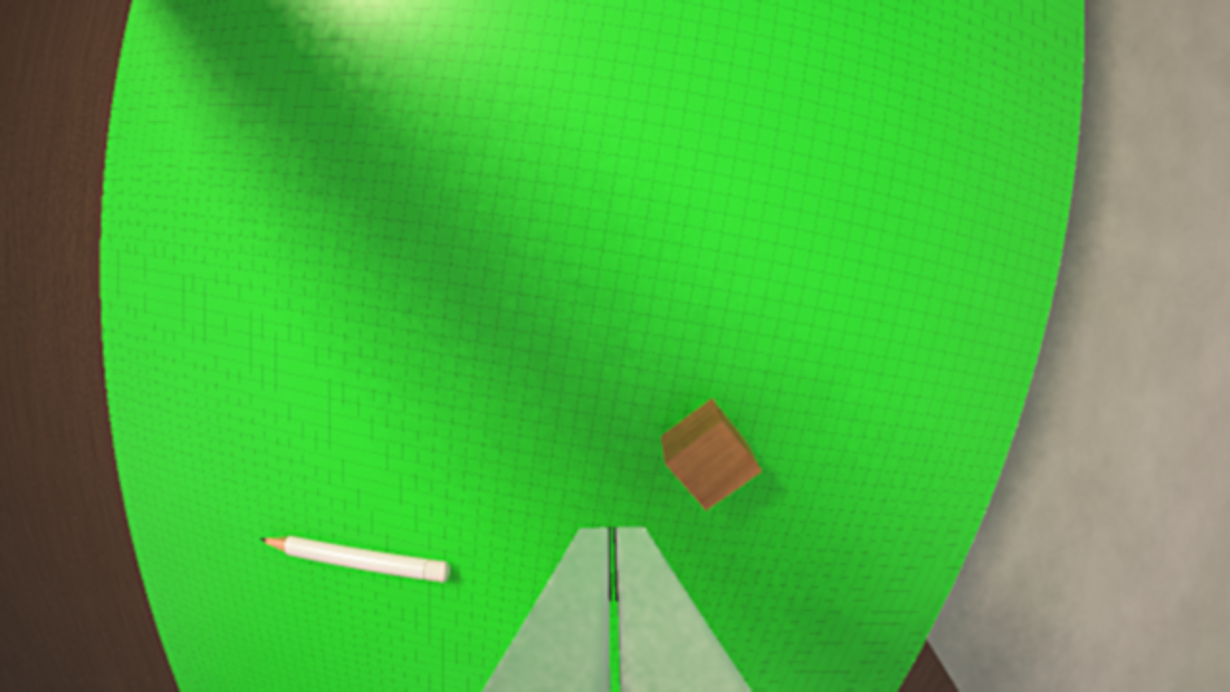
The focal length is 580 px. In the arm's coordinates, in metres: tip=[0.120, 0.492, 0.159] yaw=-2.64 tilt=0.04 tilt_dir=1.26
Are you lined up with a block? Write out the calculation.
Block: at (708, 454)
Spot straight below the gripper: (617, 374)
Gap right in the image ≈ 0.041 m
Gap up in the image ≈ -0.029 m
Image right, in the arm's axes = (cos(yaw), sin(yaw)) = (cos(-2.64), sin(-2.64)) = (-0.877, -0.481)
Image up, in the arm's axes = (-sin(yaw), cos(yaw)) = (0.481, -0.877)
Move = gap right × image right + gap up × image up = 0.041 × (-0.877, -0.481) + (-0.029) × (0.481, -0.877) = (-0.050, 0.006) m
Target = tip + move = (0.120, 0.492) + (-0.050, 0.006) = (0.070, 0.498) m
Distance to move = √((-0.050)² + 0.006²) = 0.050 m
Lined up (within 0.02 m)? 0.050 ≥ 0.02, so no
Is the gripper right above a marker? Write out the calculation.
Marker: at (362, 558)
Spot straight below the gripper: (617, 374)
Gap right in the image ≈ -0.151 m
Gap up in the image ≈ -0.110 m
Image right, in the arm's axes = (cos(yaw), sin(yaw)) = (cos(-2.64), sin(-2.64)) = (-0.877, -0.481)
Image up, in the arm's axes = (-sin(yaw), cos(yaw)) = (0.481, -0.877)
Move = gap right × image right + gap up × image up = -0.151 × (-0.877, -0.481) + (-0.110) × (0.481, -0.877) = (0.080, 0.169) m
Target = tip + move = (0.120, 0.492) + (0.080, 0.169) = (0.200, 0.661) m
Distance to move = √(0.080² + 0.169²) = 0.187 m
Lined up (within 0.02 m)? 0.187 ≥ 0.02, so no
